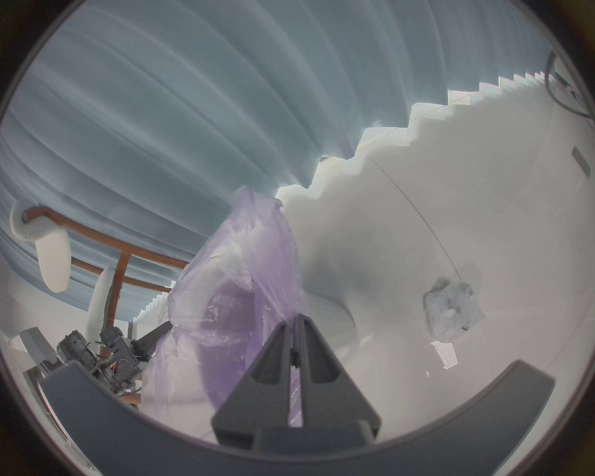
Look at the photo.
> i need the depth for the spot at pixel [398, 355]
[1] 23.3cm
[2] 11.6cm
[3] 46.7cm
1
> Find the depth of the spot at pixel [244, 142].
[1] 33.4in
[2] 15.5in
2
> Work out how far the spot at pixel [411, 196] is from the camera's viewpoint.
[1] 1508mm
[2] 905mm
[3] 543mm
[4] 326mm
4
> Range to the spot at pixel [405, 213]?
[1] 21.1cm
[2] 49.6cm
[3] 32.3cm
3
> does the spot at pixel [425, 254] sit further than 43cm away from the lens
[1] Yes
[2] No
2
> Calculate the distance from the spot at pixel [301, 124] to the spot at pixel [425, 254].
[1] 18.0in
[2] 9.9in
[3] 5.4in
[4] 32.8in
1
